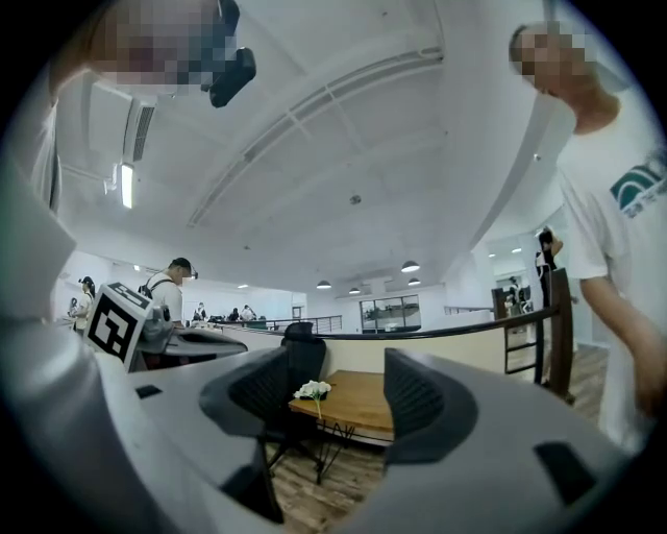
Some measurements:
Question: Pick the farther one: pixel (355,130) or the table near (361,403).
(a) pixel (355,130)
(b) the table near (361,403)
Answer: (a)

